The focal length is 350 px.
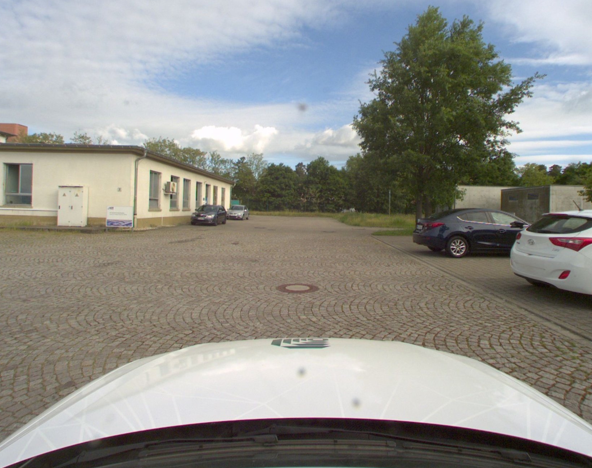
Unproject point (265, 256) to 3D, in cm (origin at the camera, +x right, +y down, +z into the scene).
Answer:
(-91, 63, 1021)

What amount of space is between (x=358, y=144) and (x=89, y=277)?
15.6m

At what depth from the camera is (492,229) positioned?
10.2 meters

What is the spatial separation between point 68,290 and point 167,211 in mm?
17338

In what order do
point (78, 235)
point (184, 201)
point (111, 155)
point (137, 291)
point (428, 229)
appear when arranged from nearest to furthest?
point (137, 291) → point (428, 229) → point (78, 235) → point (111, 155) → point (184, 201)

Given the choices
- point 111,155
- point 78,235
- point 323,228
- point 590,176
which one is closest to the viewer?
point 590,176

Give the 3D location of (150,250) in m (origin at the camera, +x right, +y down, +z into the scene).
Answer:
(-4.69, 0.48, 11.27)

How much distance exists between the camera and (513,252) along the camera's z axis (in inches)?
249

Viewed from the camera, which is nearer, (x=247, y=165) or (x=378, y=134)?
(x=378, y=134)

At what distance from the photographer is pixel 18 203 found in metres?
18.2

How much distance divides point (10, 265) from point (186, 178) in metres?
18.2

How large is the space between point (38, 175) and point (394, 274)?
1904cm

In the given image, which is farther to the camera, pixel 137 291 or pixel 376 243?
pixel 376 243

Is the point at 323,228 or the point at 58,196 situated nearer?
the point at 58,196

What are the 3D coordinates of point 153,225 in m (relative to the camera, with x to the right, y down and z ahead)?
(-8.36, -0.53, 20.46)

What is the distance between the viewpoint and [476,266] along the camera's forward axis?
8692 mm

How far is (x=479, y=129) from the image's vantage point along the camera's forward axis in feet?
55.6

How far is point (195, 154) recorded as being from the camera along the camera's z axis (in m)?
65.6

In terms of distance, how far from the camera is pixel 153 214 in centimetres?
2072

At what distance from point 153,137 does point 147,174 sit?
51.8 m

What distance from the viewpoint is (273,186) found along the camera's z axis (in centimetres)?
6607

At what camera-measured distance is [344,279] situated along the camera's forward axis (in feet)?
23.2

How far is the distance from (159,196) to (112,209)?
5180mm
